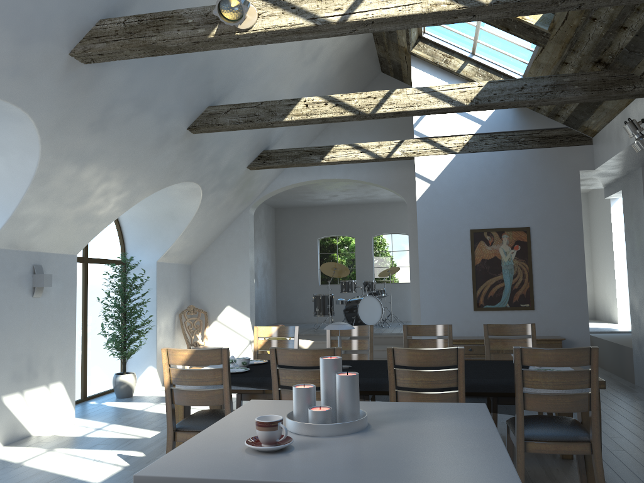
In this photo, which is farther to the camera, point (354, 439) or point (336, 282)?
point (336, 282)

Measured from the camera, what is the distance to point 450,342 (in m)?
5.23

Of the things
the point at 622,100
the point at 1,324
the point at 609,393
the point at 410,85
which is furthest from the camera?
the point at 410,85

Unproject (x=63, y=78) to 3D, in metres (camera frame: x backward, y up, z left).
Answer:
(-4.16, 1.21, 1.93)

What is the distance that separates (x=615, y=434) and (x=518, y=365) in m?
2.51

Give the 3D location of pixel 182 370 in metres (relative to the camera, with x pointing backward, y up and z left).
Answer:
(-3.66, -0.85, 0.92)

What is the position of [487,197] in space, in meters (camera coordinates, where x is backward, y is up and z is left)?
(-7.21, 0.57, -2.13)

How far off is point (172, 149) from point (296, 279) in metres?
8.44

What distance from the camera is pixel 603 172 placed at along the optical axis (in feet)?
23.5

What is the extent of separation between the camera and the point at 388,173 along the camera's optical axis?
8.76 m

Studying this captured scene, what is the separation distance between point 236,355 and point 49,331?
3.63 meters

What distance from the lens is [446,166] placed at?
24.1ft

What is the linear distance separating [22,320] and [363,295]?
729 cm

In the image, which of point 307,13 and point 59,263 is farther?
point 59,263

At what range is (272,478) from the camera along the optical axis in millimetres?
1473

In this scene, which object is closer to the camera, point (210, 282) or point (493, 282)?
point (493, 282)

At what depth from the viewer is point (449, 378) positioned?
335 centimetres

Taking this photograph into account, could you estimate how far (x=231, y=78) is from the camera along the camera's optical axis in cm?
583

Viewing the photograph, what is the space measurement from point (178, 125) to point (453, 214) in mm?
3632

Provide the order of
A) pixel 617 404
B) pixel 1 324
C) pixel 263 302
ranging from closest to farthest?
pixel 1 324, pixel 617 404, pixel 263 302

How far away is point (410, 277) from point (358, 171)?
1.87 m

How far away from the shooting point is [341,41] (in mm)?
7042

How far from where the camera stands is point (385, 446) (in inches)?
68.6
